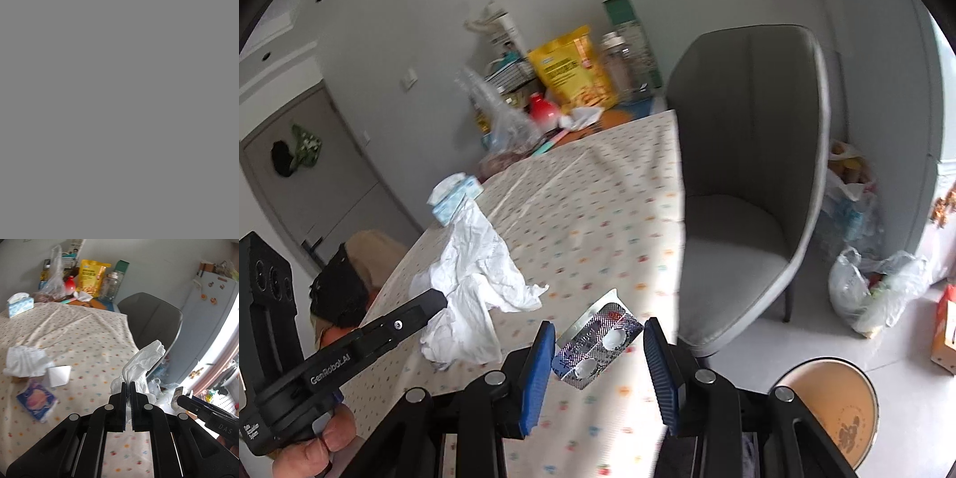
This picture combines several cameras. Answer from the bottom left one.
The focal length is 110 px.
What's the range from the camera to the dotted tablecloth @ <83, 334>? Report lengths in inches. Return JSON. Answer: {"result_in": 13.5}
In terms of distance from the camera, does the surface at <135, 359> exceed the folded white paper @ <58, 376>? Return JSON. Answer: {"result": false}
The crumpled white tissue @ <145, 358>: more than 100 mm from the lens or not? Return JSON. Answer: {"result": true}
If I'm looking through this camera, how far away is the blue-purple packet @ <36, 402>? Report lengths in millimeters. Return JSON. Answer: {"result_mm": 139}
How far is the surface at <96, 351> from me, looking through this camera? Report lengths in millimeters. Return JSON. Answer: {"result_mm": 300}
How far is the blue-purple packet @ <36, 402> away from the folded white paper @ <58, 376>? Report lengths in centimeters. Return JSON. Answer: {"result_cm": 6.9}
